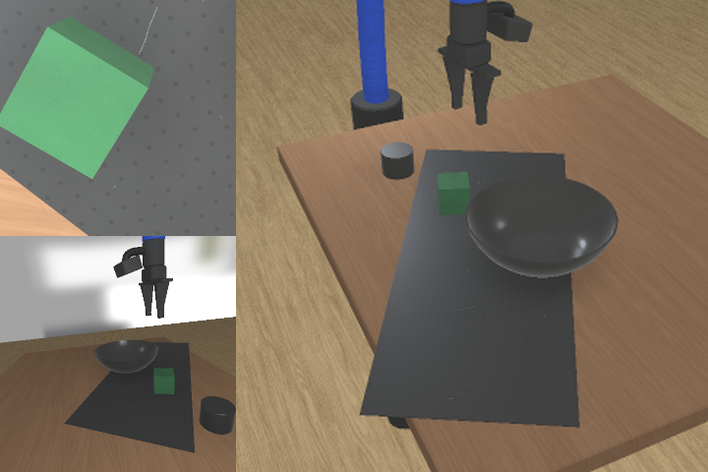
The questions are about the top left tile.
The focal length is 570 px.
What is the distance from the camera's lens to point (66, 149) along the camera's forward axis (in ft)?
0.72

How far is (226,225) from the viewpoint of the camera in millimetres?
265

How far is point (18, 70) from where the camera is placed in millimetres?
257

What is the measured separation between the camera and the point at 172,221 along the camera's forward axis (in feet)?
0.88
